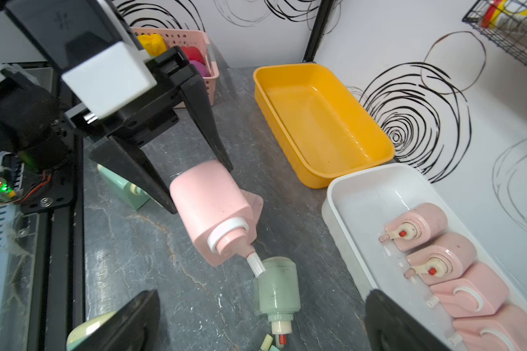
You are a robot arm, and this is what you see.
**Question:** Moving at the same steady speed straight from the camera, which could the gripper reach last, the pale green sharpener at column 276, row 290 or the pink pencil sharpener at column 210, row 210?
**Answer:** The pale green sharpener

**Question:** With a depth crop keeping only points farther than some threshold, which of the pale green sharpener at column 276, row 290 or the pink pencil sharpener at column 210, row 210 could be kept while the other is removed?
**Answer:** The pale green sharpener

